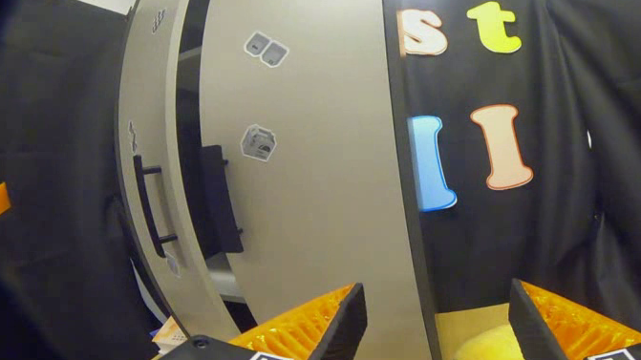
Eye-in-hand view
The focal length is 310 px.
Question: Okay, the surface at 630,347 versus the surface at 486,236: which one's closer to the camera?
Answer: the surface at 630,347

Question: the camera and the surface at 271,127 less than 14 cm apart? Answer yes or no.
Answer: no

Question: What's the length of the vector from the surface at 486,236 to the surface at 630,347?
Answer: 92.7 cm

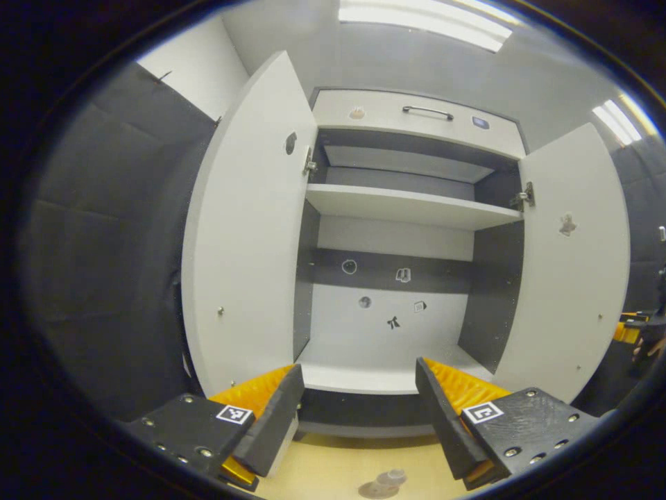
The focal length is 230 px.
Question: Okay, the surface at 437,224 versus the surface at 287,242: which one's closer to the camera?
Answer: the surface at 287,242

Question: the camera and the surface at 374,231 less than 40 cm apart? Answer yes or no.
Answer: no

Question: What's the length of the vector from the surface at 437,224 to the surface at 330,355?
Answer: 54.5 cm

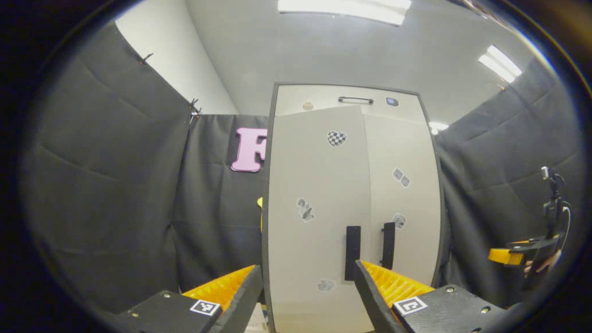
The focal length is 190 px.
Question: Okay, the surface at 247,56 versus the surface at 237,305: which one's closer to the camera?
Answer: the surface at 237,305

Question: the camera and the surface at 346,52 less than 77 cm apart? Answer yes or no.
Answer: no

Question: What's the length of the vector from the surface at 237,305 to the surface at 172,69?
Answer: 191.1 cm

